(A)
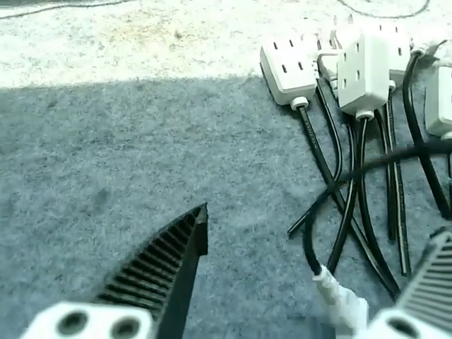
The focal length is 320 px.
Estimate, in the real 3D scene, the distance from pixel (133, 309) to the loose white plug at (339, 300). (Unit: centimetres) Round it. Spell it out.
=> Twelve centimetres
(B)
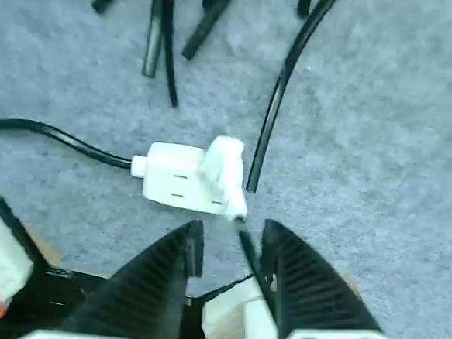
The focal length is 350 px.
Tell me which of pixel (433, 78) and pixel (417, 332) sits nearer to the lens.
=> Pixel (433, 78)
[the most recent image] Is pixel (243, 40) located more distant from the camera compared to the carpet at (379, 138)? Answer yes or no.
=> No
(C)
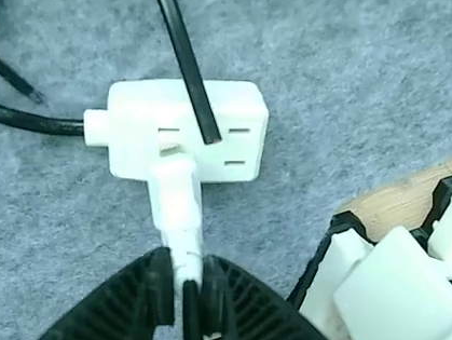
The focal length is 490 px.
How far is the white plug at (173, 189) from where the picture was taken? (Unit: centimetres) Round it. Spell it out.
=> Fourteen centimetres
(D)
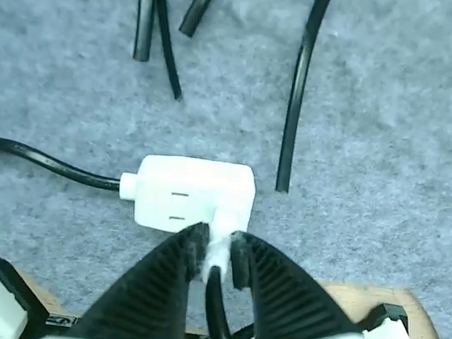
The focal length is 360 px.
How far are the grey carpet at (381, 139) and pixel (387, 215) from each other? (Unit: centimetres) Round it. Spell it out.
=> Four centimetres
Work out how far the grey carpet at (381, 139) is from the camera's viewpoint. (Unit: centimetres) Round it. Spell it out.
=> Thirteen centimetres
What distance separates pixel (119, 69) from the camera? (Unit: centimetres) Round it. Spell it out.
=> Twelve centimetres
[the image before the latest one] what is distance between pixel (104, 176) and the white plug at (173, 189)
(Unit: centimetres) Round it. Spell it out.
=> Four centimetres
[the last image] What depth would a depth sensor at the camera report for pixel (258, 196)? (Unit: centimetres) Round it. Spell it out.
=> Fifteen centimetres
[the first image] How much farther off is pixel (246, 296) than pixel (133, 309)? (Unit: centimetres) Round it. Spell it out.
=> Ten centimetres
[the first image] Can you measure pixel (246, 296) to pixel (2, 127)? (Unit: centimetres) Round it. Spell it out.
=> Twenty centimetres
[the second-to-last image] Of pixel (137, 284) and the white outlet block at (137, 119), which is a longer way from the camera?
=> The white outlet block at (137, 119)
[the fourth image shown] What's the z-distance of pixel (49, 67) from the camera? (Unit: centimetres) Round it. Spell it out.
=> Twelve centimetres
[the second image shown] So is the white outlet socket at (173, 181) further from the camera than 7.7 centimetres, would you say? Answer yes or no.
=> Yes
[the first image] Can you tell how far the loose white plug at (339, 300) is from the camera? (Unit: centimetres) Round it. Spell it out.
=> Sixteen centimetres
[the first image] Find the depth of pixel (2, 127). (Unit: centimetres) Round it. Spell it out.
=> Twenty-two centimetres
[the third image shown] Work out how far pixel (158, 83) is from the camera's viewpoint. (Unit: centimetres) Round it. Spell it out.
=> Fifteen centimetres
